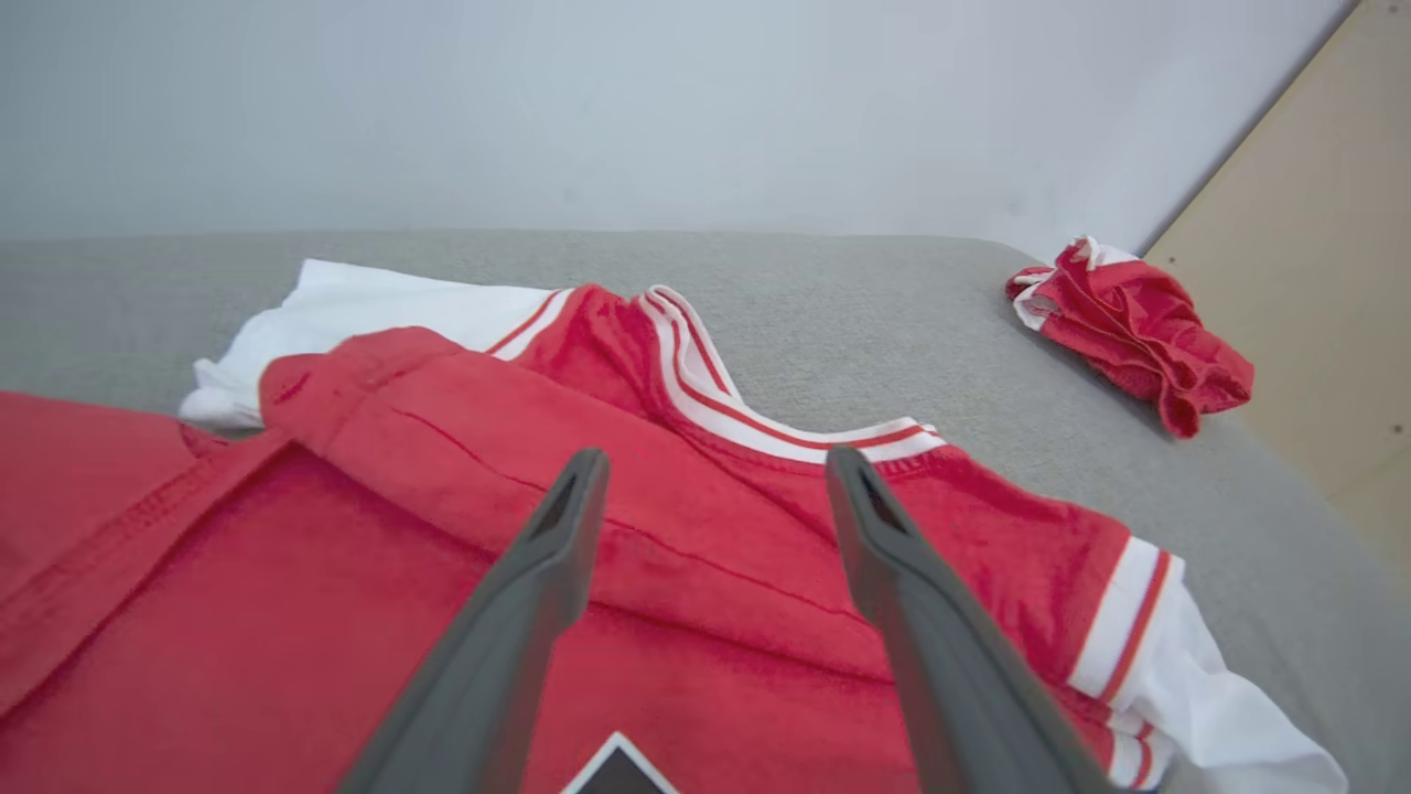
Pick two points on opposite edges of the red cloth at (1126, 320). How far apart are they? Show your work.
Actual size ≈ 17.0 cm
Endpoints: (1054, 267), (1240, 405)
Size in pixels = √((1240 − 1054)² + (405 − 267)²) = 232 px
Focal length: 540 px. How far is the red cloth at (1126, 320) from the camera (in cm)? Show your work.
Distance = focal length × actual size / size in pixels = 540 × 17.0 / 232 = 39.6 cm
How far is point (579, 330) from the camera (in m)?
0.256
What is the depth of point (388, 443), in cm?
16.2
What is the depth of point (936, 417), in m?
0.287
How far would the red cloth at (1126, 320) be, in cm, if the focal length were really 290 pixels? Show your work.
Distance = focal length × actual size / size in pixels = 290 × 17.0 / 232 = 21.2 cm
